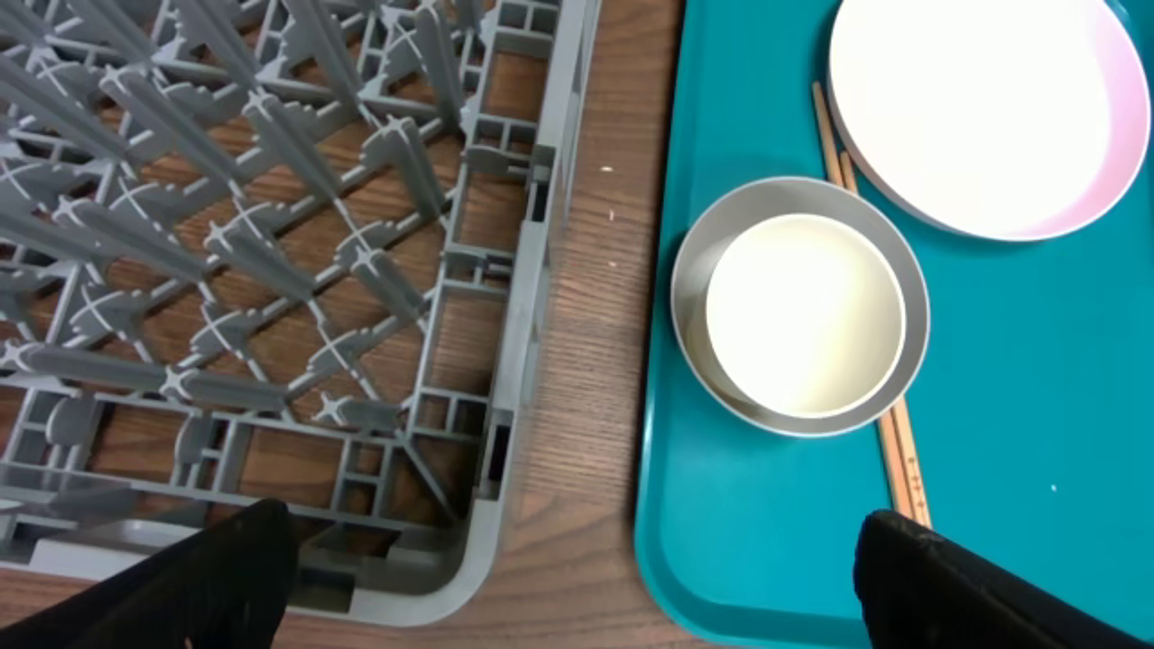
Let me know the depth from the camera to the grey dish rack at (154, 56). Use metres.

0.291

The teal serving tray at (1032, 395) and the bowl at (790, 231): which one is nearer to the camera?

bowl

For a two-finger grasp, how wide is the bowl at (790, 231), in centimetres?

11.9

